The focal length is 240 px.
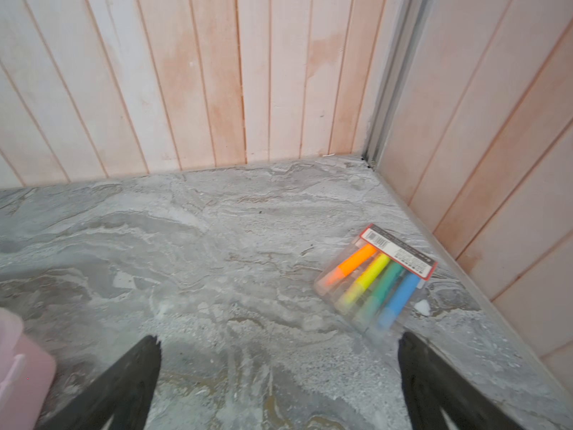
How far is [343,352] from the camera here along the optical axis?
0.251 meters

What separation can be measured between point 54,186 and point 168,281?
0.314 m

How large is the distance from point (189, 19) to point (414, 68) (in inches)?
15.04

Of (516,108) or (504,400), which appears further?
(516,108)

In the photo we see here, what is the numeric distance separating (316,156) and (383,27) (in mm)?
243

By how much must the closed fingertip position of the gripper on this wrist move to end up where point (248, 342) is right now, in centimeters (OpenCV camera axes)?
(-3.5, 7.6, 15.7)

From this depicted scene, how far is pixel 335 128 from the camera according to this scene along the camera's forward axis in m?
0.519

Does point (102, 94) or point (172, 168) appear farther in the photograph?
point (172, 168)

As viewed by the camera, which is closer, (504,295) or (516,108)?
(516,108)

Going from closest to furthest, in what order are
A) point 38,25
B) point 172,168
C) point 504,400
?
point 504,400, point 38,25, point 172,168

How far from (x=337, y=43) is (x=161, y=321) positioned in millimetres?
482

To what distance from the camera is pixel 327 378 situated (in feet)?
0.769

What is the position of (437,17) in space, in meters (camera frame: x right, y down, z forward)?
(0.233, -0.287, 0.382)

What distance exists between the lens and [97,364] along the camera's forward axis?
0.227 metres

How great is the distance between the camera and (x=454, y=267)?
397 millimetres

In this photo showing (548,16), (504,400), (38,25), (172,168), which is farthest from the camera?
(172,168)

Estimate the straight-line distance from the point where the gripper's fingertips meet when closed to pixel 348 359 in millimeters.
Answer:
189

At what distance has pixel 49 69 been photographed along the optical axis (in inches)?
13.56

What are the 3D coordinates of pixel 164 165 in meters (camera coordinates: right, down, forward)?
(-0.250, -0.094, 0.476)

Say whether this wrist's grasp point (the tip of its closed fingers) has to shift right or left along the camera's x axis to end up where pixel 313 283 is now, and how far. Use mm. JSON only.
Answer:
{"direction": "right", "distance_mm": 39}

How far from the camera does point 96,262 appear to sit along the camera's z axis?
0.306 meters

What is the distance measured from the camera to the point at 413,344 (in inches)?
3.46

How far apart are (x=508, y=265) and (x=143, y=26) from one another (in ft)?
1.968

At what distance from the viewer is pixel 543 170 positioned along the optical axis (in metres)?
0.287

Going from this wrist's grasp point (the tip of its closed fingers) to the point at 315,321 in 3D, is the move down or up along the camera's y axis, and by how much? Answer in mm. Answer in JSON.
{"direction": "down", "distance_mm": 63}

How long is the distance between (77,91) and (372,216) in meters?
0.512

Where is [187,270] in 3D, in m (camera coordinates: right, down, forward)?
(-0.130, 0.067, 0.306)
